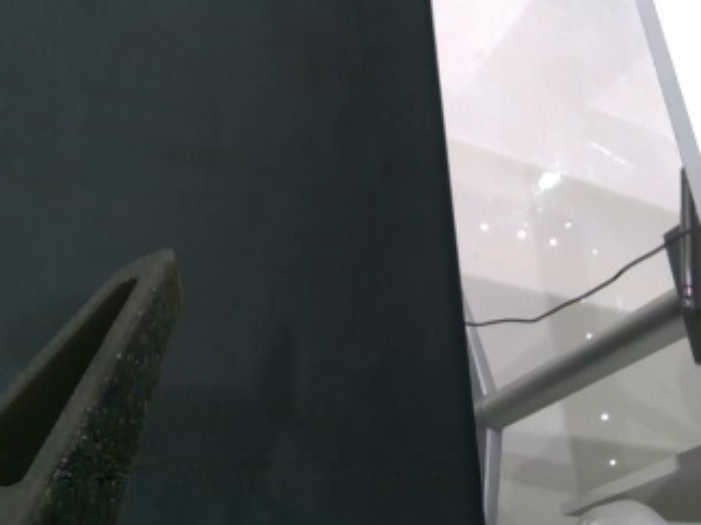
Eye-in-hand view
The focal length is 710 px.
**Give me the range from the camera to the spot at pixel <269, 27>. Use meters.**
The camera is 0.529 m from the spot at pixel <269, 27>.

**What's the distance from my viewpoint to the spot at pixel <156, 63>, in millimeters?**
Estimated at 469 mm.

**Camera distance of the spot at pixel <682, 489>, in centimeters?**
That's 88.2 cm.

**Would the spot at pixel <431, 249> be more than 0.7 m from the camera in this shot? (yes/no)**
no

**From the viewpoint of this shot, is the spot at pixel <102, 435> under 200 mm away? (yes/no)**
yes

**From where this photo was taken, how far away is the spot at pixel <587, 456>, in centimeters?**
Around 146.3 cm.

